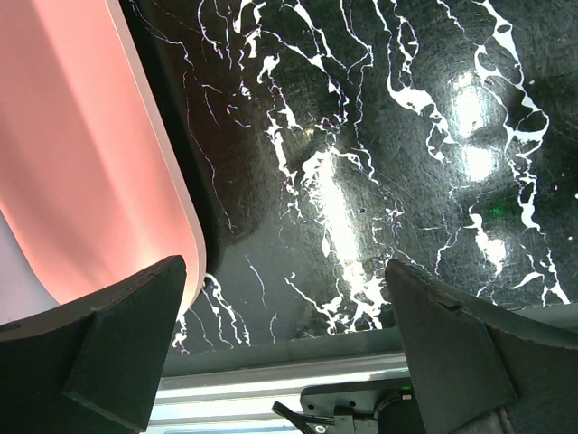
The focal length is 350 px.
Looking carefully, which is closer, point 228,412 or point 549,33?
point 549,33

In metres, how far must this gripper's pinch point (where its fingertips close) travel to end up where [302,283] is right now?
0.158

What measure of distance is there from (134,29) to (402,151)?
220mm

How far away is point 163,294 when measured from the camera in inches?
4.87

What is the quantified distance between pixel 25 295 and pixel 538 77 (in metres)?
0.460

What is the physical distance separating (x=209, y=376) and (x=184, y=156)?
0.233 meters

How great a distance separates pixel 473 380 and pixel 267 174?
0.218 meters

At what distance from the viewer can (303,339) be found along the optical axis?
1.056 ft

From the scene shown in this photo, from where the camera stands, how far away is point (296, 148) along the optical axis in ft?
0.873

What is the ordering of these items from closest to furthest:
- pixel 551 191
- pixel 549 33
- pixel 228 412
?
pixel 549 33 < pixel 551 191 < pixel 228 412

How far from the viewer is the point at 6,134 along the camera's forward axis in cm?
29.2

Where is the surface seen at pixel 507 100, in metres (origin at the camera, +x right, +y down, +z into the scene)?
(0.141, -0.077, 0.226)

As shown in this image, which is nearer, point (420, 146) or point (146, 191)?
point (420, 146)

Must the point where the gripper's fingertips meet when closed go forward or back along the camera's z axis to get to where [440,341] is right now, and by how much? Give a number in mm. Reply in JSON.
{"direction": "back", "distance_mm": 51}

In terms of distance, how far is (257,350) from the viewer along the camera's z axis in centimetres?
34.0

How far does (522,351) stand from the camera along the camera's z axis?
0.064m

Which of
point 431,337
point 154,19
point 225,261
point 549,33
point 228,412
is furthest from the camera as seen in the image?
point 228,412

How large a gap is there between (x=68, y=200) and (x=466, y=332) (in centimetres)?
32.2

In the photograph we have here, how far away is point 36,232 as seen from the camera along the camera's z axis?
31.6cm

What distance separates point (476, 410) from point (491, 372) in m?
0.013

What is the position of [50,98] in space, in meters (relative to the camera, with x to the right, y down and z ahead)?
(-0.186, -0.095, 0.270)

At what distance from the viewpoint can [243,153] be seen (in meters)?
0.277

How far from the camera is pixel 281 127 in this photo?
0.264 meters

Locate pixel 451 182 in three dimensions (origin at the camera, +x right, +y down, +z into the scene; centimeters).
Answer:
(11.5, -2.7, 25.0)

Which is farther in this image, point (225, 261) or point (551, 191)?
point (225, 261)

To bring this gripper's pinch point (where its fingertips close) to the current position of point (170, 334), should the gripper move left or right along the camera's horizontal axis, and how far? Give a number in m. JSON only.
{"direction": "left", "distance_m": 0.043}

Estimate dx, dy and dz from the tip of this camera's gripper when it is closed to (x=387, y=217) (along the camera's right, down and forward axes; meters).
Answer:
(0.076, -0.021, 0.119)
